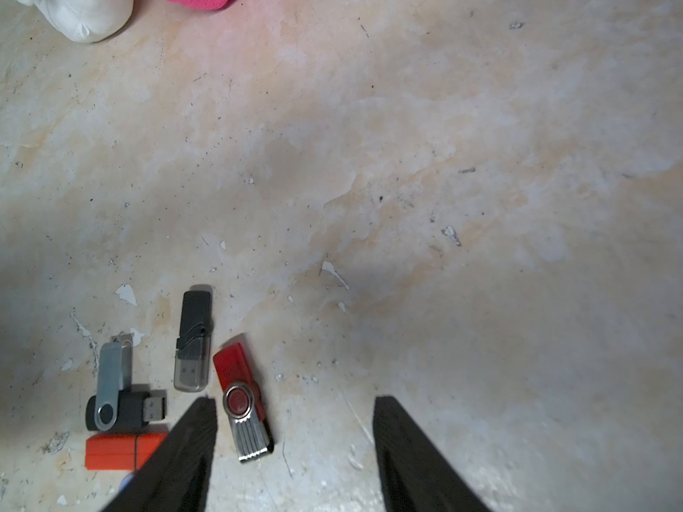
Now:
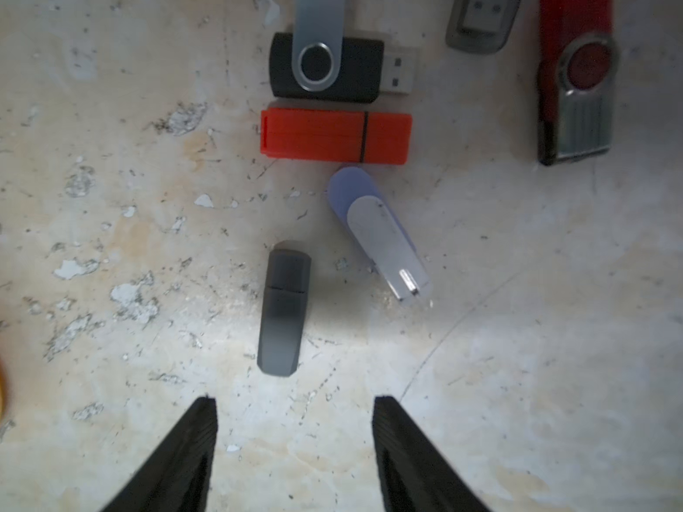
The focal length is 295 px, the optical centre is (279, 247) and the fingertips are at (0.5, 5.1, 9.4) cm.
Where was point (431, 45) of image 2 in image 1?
[172, 388]
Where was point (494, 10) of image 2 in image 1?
[192, 371]
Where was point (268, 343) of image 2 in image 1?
out of view
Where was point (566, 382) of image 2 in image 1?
out of view
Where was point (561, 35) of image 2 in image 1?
[222, 384]
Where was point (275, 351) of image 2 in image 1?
out of view
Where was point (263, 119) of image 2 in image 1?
[87, 445]
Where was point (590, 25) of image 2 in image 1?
[232, 378]
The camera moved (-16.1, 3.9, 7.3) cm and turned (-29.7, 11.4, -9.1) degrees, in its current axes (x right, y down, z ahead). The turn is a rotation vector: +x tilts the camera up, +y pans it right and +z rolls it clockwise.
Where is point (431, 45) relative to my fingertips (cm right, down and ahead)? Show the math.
Match in image 1: (172, 388)
Lens distortion: small
Without the rotation = (172, 388) rotated by (29.7, -11.4, 9.1) degrees = (102, 208)
Disparity in x = 102 − 431 = -329 px
Pixels from centre = 102 − 279 = -177 px
Depth = (focal length × move right − pixels from centre × move ahead) ÷ disparity = (295 × (-16.1) − (-177) × 7.3) ÷ (-329) = (-4749.5 − (-1292.1)) ÷ (-329) = -3457.4 ÷ (-329) = 10.5 cm
Right of the camera ≈ 5.4 cm
Down from the camera ≈ -6.7 cm
Offset = (right, down, depth) − fingertips = (5.4, -6.7, 10.5) − (0.5, 5.1, 9.4) = (4.9, -11.8, 1.1) cm
Between the fingers? no
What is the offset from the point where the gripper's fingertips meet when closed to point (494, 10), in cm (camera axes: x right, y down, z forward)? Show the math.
Match in image 1: (192, 371)
Lens distortion: small
Without the rotation = (192, 371) rotated by (29.7, -11.4, 9.1) degrees = (123, 195)
Disparity in x = 123 − 494 = -371 px
Pixels from centre = 123 − 279 = -156 px
Depth = (focal length × move right − pixels from centre × move ahead) ÷ disparity = (295 × (-16.1) − (-156) × 7.3) ÷ (-371) = (-4749.5 − (-1138.8)) ÷ (-371) = -3610.7 ÷ (-371) = 9.7 cm
Right of the camera ≈ 7.1 cm
Down from the camera ≈ -7.3 cm
Offset = (right, down, depth) − fingertips = (7.1, -7.3, 9.7) − (0.5, 5.1, 9.4) = (6.6, -12.4, 0.3) cm
Between the fingers? no
